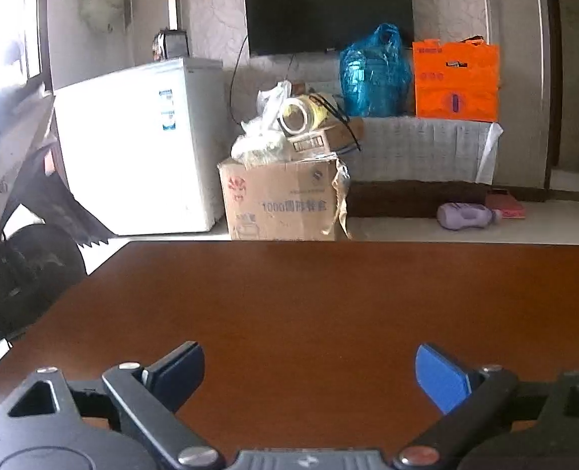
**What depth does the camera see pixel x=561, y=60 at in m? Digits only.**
2.55

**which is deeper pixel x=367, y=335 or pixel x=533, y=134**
pixel x=533, y=134

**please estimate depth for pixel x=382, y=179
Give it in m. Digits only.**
1.83

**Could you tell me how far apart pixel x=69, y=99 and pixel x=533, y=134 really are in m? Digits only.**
2.71

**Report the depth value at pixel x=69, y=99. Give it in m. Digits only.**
1.69

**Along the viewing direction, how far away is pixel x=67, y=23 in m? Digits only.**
1.70

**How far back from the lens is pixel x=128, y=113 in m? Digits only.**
1.67

